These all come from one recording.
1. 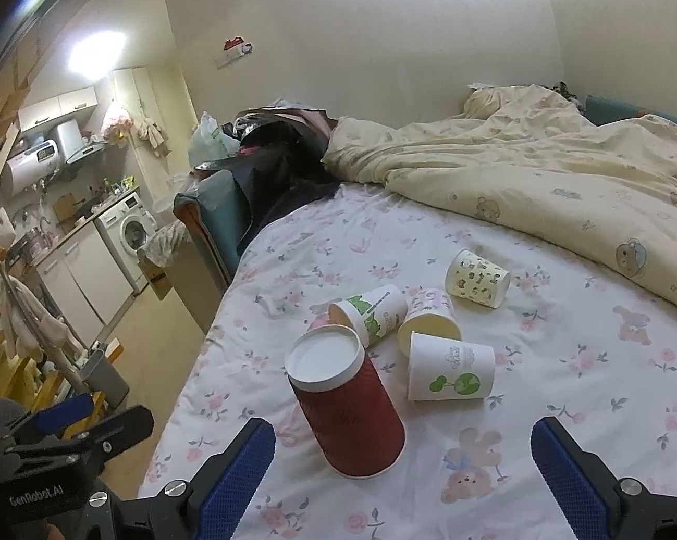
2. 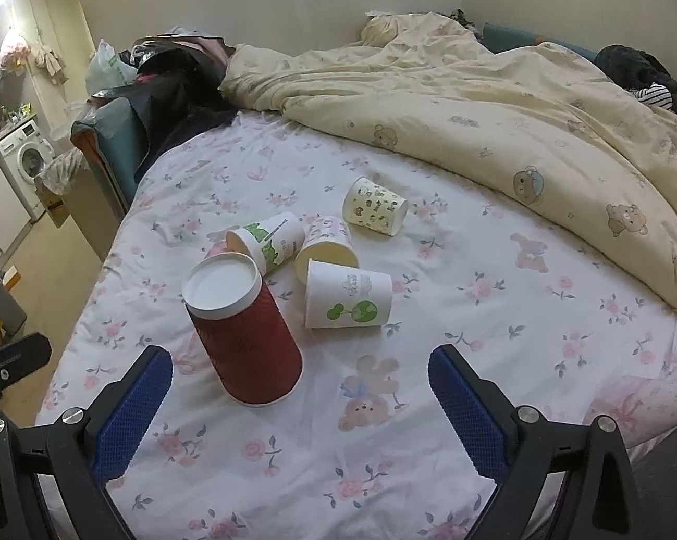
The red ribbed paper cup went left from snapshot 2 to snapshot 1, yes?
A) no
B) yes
A
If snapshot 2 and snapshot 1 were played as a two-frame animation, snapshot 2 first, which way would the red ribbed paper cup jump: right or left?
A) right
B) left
A
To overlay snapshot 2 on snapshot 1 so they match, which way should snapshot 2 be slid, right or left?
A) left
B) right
B
